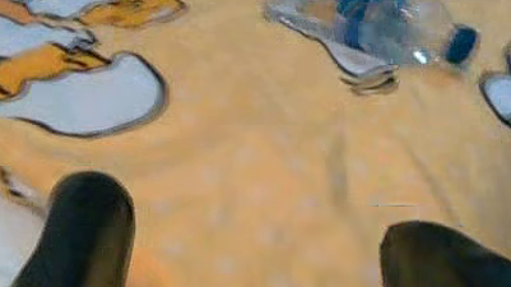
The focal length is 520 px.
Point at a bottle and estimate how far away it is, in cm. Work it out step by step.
Position in the image: (398, 26)
Opposite edges: (336, 8), (472, 47)
Span in the image = √((472 − 336)² + (47 − 8)²) = 141 px
Physical span ≈ 11.4 cm
Distance from the camera = focal length × physical span / span in the image = 520 × 11.4 / 141 = 42.0 cm
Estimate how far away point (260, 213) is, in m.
0.272
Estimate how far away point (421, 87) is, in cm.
39.2
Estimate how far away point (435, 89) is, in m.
0.391
